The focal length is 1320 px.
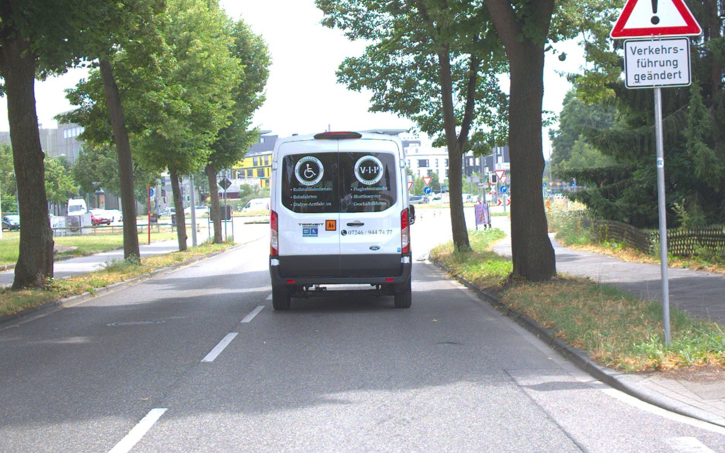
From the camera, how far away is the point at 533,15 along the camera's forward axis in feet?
67.9

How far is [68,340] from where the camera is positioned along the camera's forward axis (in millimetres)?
16219

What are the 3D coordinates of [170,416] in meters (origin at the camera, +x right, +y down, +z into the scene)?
(-1.39, 1.37, 9.58)

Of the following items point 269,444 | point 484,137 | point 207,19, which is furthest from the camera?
point 207,19

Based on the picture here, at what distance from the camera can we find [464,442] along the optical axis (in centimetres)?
837

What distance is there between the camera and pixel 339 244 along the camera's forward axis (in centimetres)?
1761

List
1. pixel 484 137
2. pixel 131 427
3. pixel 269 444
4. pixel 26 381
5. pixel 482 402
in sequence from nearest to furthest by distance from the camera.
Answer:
pixel 269 444
pixel 131 427
pixel 482 402
pixel 26 381
pixel 484 137

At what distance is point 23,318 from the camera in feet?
62.8

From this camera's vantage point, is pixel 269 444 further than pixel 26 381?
No

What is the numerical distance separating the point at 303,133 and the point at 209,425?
9.03m

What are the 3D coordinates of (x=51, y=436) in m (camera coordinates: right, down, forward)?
(-2.09, 1.40, 8.88)

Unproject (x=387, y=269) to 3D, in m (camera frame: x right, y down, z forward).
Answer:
(0.33, 0.56, 17.61)

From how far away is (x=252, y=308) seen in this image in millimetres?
20322

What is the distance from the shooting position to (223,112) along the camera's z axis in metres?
45.4

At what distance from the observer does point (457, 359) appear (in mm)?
13238

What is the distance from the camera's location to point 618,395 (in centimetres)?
1055

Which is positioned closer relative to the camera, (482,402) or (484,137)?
(482,402)

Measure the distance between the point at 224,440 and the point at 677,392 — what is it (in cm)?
372

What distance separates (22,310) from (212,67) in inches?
984

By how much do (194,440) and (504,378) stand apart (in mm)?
3812

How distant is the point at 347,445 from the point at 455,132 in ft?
88.6

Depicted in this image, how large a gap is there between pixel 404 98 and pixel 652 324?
781 inches
